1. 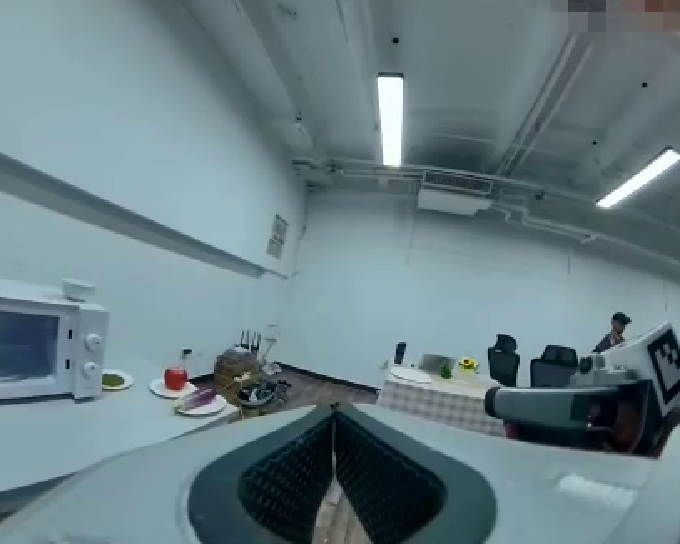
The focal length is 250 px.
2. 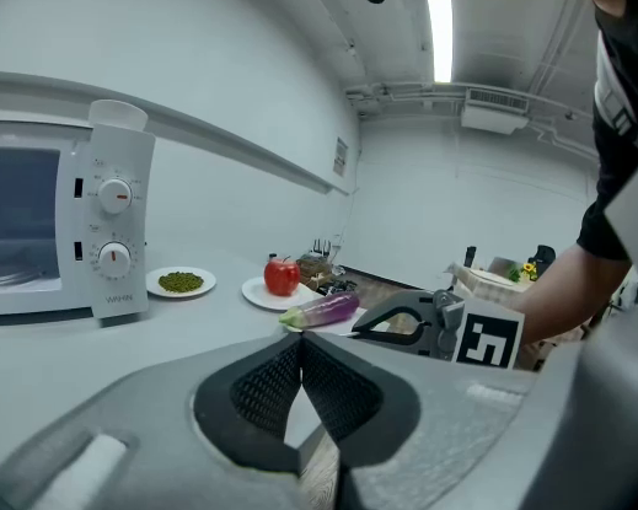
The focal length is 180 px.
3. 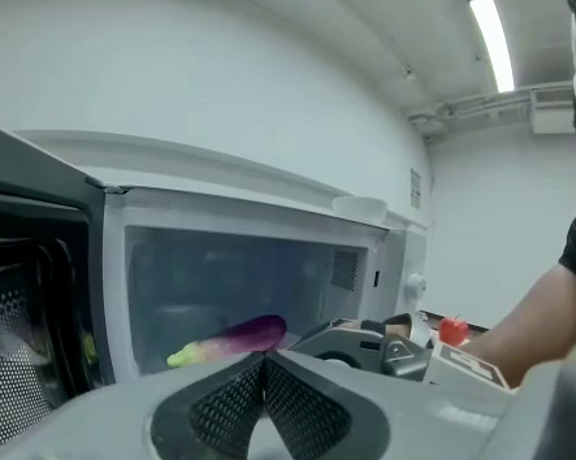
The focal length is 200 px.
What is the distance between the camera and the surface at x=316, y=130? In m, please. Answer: 1.56 meters
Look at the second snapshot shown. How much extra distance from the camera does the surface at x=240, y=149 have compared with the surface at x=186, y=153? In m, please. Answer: 0.38 meters
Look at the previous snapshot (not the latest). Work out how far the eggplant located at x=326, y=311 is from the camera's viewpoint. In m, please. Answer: 0.29 meters
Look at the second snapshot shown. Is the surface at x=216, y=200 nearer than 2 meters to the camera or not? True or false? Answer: True
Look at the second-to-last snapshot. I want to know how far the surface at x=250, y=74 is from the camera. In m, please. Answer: 1.06 meters
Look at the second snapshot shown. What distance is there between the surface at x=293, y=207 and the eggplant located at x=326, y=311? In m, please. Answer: 2.11 meters
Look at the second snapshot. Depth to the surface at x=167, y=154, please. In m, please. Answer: 0.91 meters
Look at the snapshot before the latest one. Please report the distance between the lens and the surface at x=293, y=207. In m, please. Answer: 2.25 meters
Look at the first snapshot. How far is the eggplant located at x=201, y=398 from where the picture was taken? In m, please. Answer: 0.67 meters
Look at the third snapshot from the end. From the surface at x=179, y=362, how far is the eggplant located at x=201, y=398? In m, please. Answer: 1.92 meters
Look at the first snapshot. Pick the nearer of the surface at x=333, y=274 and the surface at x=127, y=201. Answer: The surface at x=127, y=201
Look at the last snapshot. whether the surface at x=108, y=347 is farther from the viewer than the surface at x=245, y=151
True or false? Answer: False
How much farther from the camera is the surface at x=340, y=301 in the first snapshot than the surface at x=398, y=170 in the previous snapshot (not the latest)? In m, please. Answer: 0.84 meters
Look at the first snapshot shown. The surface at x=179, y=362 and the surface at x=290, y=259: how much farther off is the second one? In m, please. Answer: 1.71 meters
